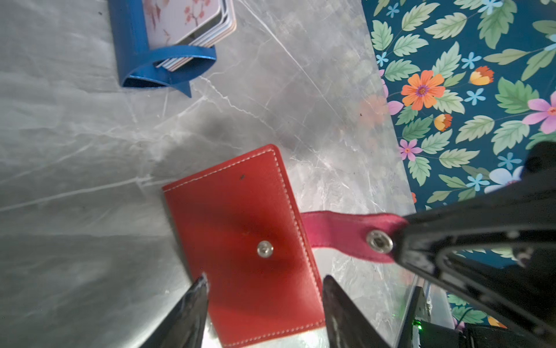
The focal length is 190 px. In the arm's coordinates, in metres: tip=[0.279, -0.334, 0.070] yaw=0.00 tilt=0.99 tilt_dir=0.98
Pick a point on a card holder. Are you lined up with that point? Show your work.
Card holder: pixel (246, 229)
Spot straight below the gripper: (243, 277)
Gap right in the image ≈ -0.007 m
Gap up in the image ≈ 0.025 m
Image right, in the arm's axes = (cos(yaw), sin(yaw)) = (cos(0.00), sin(0.00)) = (1.000, 0.000)
Image up, in the arm's axes = (-sin(yaw), cos(yaw)) = (0.000, 1.000)
Move = gap right × image right + gap up × image up = -0.007 × (1.000, 0.000) + 0.025 × (0.000, 1.000) = (-0.007, 0.025) m
New position = tip + move = (0.279, -0.334) + (-0.007, 0.025) = (0.272, -0.309) m
Distance to move = √((-0.007)² + 0.025²) = 0.026 m
Lined up (within 0.02 m)? 0.026 ≥ 0.02, so no
